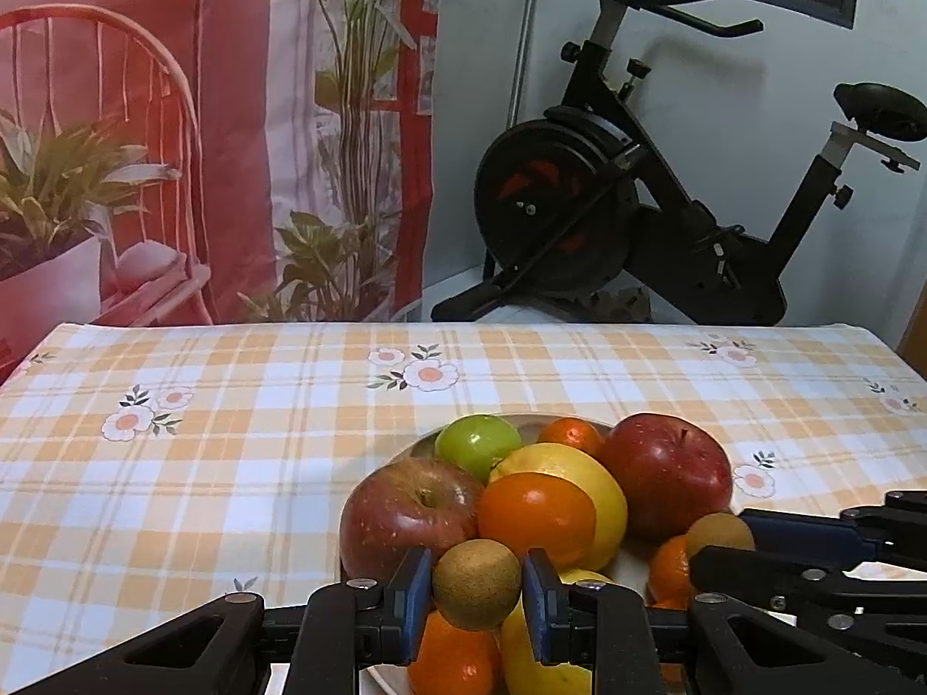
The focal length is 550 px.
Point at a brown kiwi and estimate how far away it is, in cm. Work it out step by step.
Pixel: (478, 583)
Edges: (477, 539), (477, 631)
Span in the image = 631 - 539 = 92 px
True span ≈ 2.4 cm
Distance from the camera = focal length * true span / span in the image = 550 * 2.4 / 92 = 14.3 cm
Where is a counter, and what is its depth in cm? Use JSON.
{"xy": [190, 462], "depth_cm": 29.2}
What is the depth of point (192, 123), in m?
0.48
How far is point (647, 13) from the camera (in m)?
1.10
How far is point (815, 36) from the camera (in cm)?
86.6
